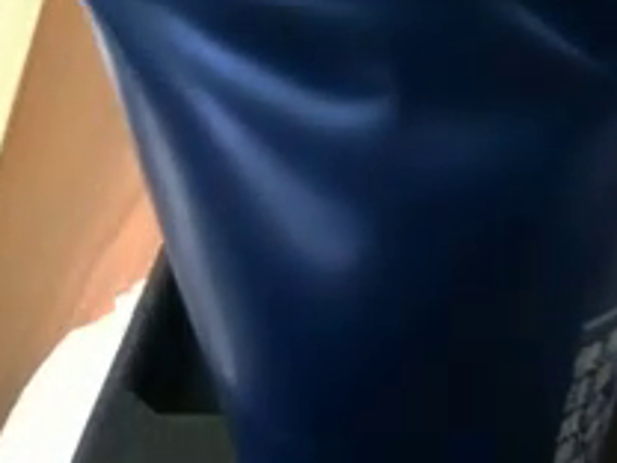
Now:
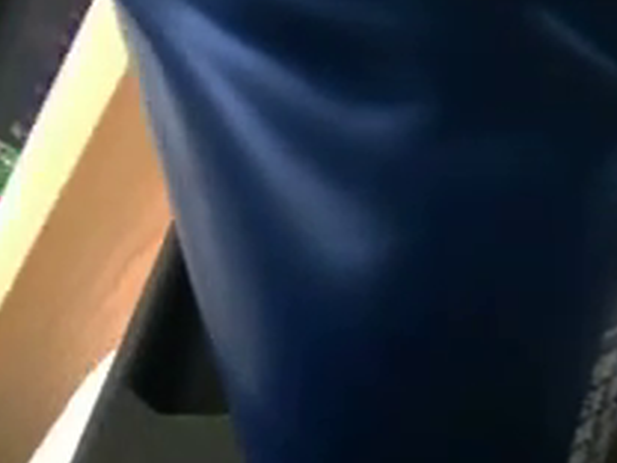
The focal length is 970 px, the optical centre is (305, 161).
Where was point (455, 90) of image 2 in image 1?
on the gripper
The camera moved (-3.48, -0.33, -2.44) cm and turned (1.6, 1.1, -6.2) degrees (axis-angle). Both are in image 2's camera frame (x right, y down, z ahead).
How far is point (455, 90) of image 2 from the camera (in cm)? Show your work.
Same point in image 1: it moves with the camera, so can't triangulate
Depth by eye ≈ 4.9 cm
